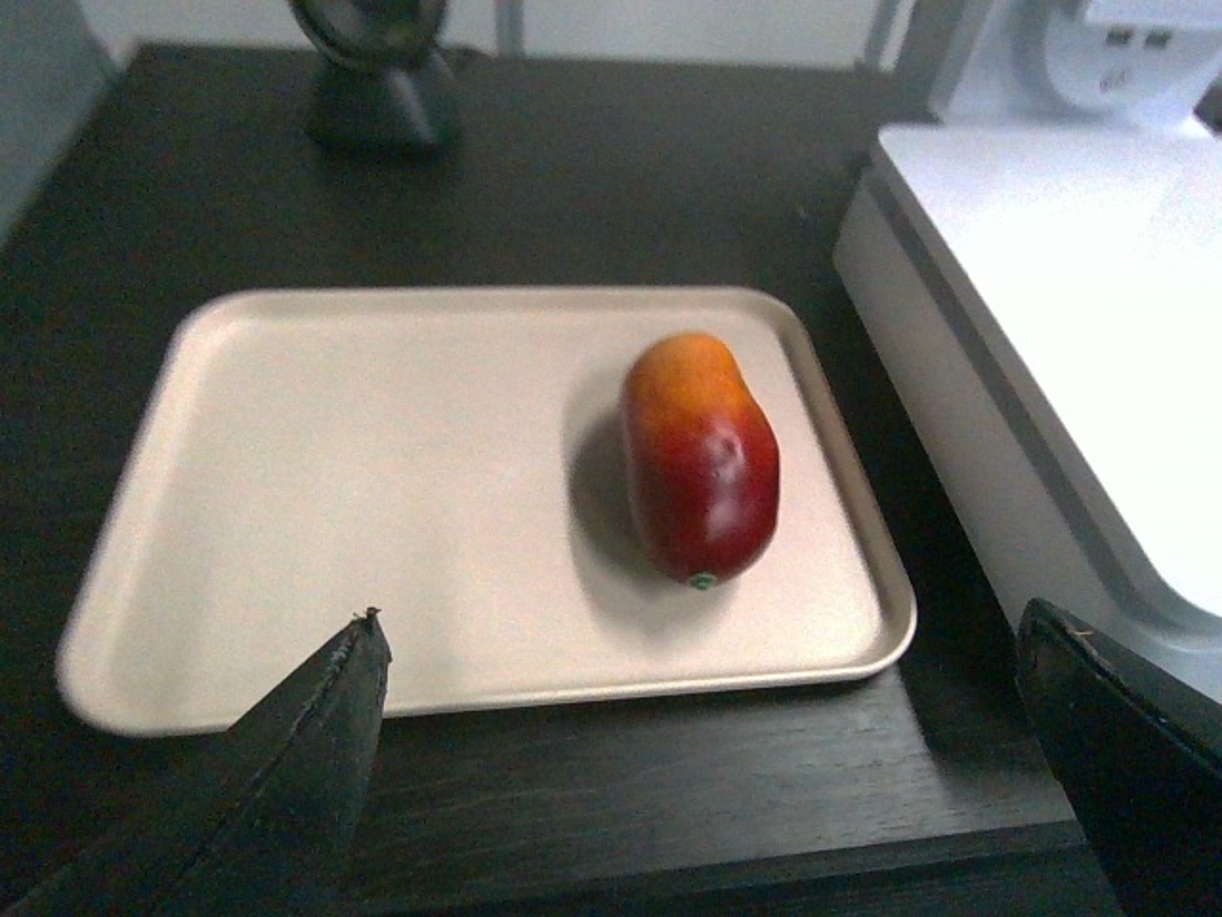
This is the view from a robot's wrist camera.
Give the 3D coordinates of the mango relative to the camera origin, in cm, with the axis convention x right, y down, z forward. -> (2.5, -0.6, 27.1)
